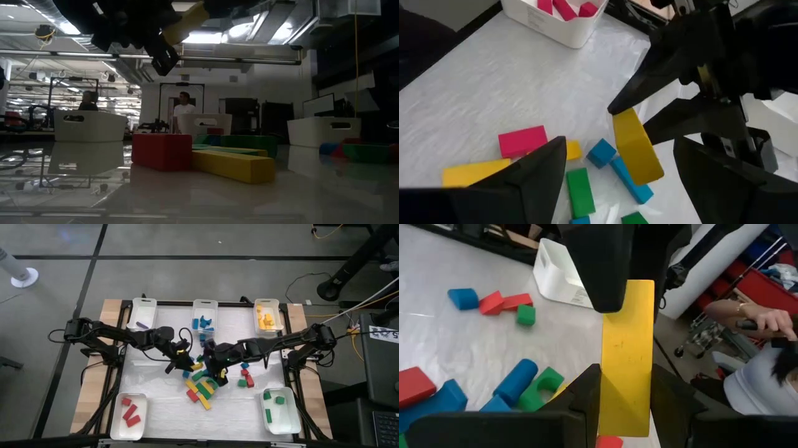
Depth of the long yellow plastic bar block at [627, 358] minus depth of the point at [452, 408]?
-102 millimetres

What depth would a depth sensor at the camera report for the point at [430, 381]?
202 millimetres

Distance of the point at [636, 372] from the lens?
97 millimetres

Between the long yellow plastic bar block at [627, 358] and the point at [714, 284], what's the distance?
3684 millimetres

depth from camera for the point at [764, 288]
1841 millimetres

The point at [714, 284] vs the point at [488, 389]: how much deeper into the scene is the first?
2941 millimetres

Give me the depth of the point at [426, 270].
329 millimetres

